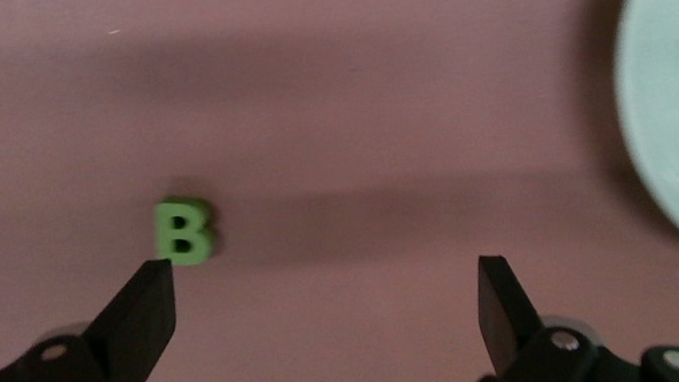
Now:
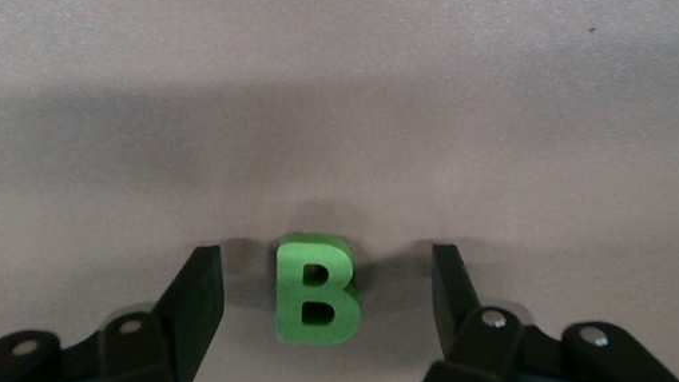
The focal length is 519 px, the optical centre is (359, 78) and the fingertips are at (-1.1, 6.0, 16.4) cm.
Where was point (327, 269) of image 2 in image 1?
[186, 219]
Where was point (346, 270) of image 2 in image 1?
[200, 219]
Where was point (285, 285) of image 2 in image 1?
[160, 228]
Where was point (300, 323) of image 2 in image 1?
[170, 252]
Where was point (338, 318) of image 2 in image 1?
[196, 249]
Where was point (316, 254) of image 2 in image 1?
[178, 210]
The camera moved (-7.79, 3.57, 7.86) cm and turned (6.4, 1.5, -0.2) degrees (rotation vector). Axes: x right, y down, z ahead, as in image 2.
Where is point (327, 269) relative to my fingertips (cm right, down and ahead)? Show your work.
Same point in image 1: (186, 219)
Lens distortion: small
With the camera's turn undone = (186, 219) rotated by (-6.4, -1.5, 0.2) degrees = (163, 284)
Shift in x = 163 − 327 = -164 px
Pixels from centre = 163 − 359 = -196 px
Depth = (focal length × move right − pixels from centre × move ahead) / shift = (519 × (-7.79) − (-196) × 7.86) / (-164) = (-4043.01 − (-1540.56)) / (-164) = -2502.45 / (-164) = 15.3 cm
Right of the camera = (x − centre x) × depth / focal length = (327 − 359) × 15.3 / 519 = -0.9 cm
Down from the camera = (y − centre y) × depth / focal length = (269 − 78) × 15.3 / 519 = 5.6 cm
From the fingertips = (right, down, depth) − fingertips = (-0.9, 5.6, 15.3) − (-1.1, 6.0, 16.4) = (0.2, -0.4, -1.1) cm
If I closed now, would that point be between the fingertips? yes
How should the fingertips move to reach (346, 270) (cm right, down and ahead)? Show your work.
Same point in image 1: (200, 219)
Lens distortion: small
With the camera's turn undone = (200, 219) rotated by (-6.4, -1.5, 0.2) degrees = (178, 284)
Shift in x = 178 − 346 = -168 px
Pixels from centre = 178 − 359 = -181 px
Depth = (focal length × move right − pixels from centre × move ahead) / shift = (519 × (-7.79) − (-181) × 7.86) / (-168) = (-4043.01 − (-1422.66)) / (-168) = -2620.35 / (-168) = 15.6 cm
Right of the camera = (x − centre x) × depth / focal length = (346 − 359) × 15.6 / 519 = -0.4 cm
Down from the camera = (y − centre y) × depth / focal length = (270 − 78) × 15.6 / 519 = 5.8 cm
From the fingertips = (right, down, depth) − fingertips = (-0.4, 5.8, 15.6) − (-1.1, 6.0, 16.4) = (0.7, -0.2, -0.8) cm
If I closed now, would that point be between the fingertips? yes
